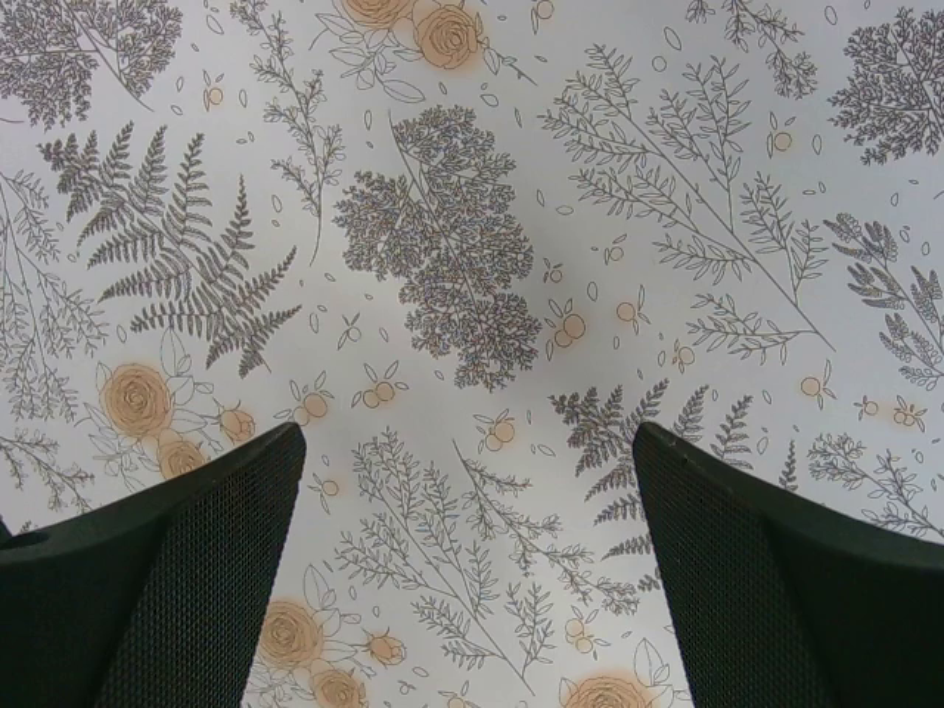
Question: Advance the TCP 8 centimeters along its approach direction: would it remain short of the flowery cloth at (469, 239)? Yes or no?
Answer: Yes.

